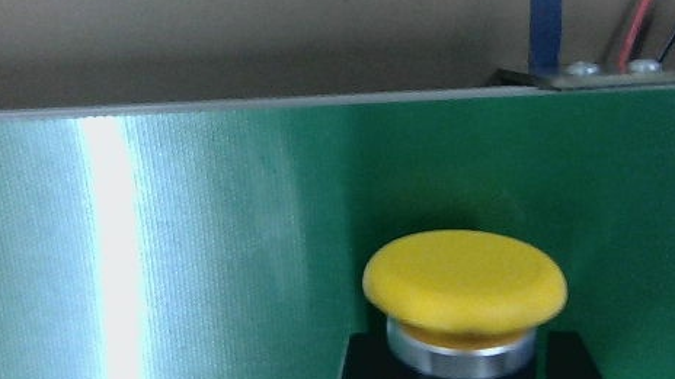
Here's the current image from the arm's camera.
Q1. The yellow-capped button, length end to end? Roughly is fine. Say it as you would aloud.
A1. Four centimetres

Q2. How far off is the yellow-capped button from whoever took this picture? Roughly is fine. Say it as you would aloud.
A2. Fourteen centimetres

